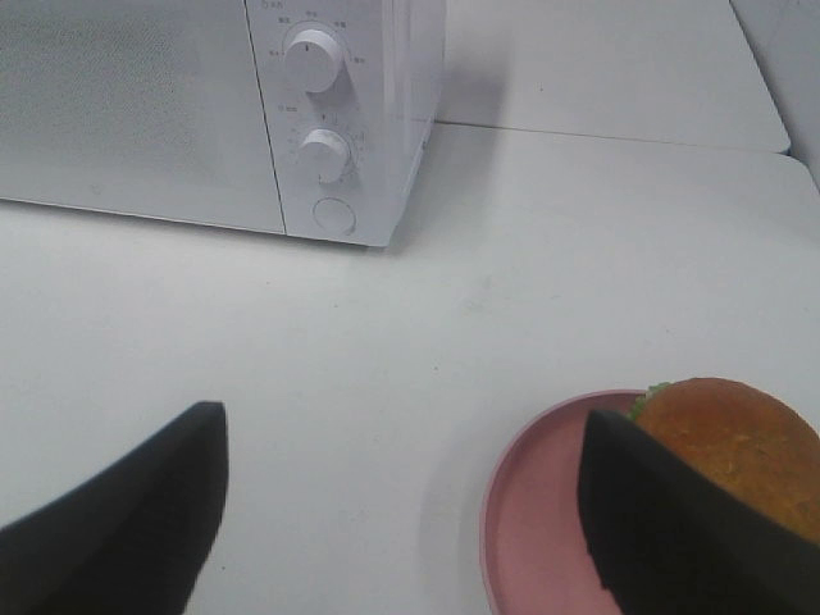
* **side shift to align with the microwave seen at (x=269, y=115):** left 97 millimetres
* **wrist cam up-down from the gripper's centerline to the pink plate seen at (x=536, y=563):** down 202 millimetres
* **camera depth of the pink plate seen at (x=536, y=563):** 361 millimetres
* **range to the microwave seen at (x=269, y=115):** 480 millimetres
